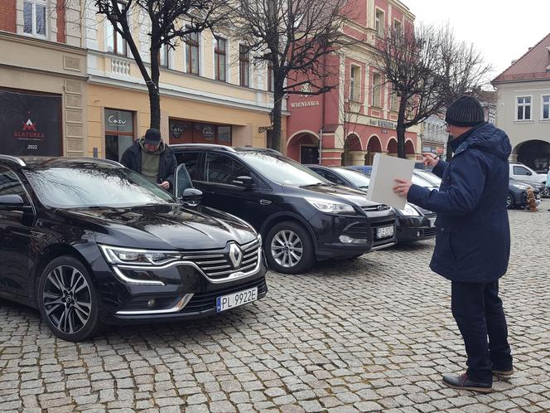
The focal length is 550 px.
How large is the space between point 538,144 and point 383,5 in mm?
21451

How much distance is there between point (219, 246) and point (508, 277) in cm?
476

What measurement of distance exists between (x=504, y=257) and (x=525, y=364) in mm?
1253

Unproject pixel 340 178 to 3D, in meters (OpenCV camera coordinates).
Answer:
(1.30, -0.55, 10.90)

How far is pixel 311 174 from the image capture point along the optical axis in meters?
8.82

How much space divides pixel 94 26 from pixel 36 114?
3669 millimetres

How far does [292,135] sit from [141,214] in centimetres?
2641

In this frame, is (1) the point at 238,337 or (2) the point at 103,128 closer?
(1) the point at 238,337

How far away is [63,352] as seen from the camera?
4355mm

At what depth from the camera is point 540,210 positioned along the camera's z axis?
2008 cm

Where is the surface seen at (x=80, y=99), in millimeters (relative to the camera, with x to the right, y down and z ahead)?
(-6411, -3540, 18172)

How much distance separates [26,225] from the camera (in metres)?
4.94

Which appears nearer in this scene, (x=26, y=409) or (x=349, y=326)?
(x=26, y=409)

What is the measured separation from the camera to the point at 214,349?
451cm

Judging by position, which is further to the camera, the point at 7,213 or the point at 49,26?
the point at 49,26

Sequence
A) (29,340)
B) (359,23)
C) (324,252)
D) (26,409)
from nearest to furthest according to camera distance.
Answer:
(26,409) → (29,340) → (324,252) → (359,23)

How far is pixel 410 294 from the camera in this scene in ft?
21.5

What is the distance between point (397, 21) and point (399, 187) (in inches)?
1375

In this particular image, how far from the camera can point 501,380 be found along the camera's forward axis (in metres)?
3.96

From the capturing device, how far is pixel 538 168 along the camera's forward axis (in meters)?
47.3

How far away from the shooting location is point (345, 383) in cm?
389

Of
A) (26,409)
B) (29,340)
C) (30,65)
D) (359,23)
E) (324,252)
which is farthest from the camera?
(359,23)

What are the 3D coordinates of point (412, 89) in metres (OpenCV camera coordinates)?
(6.59, -5.56, 26.31)
